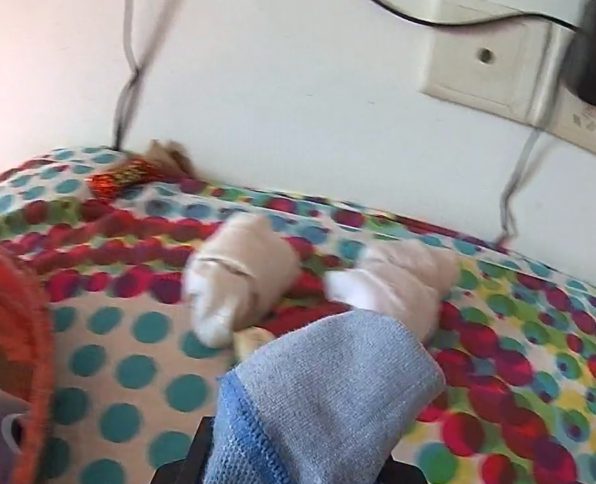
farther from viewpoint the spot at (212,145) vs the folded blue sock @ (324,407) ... spot at (212,145)
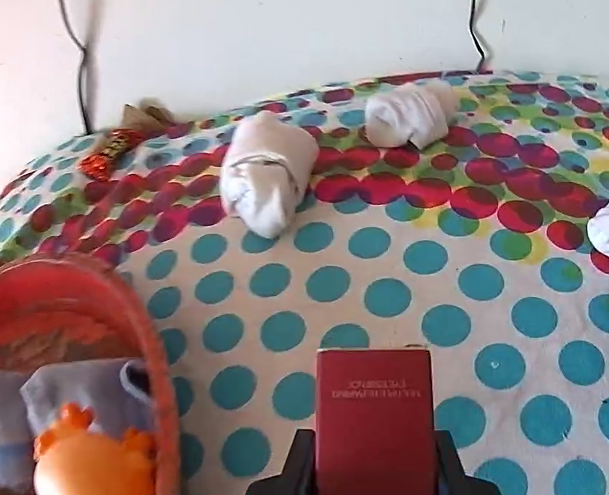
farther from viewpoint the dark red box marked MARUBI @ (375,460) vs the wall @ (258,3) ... wall
